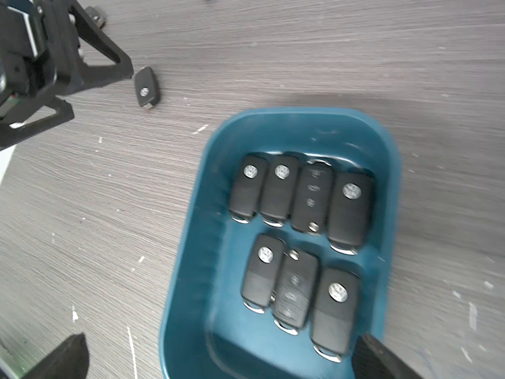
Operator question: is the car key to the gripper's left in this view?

yep

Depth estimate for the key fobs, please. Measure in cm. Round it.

24

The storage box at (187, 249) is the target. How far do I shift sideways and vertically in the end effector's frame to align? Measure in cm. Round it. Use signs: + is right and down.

[-4, 7]

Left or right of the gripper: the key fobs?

right

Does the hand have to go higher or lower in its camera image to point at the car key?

up

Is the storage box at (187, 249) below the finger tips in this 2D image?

nope

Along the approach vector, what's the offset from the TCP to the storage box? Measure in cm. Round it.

15

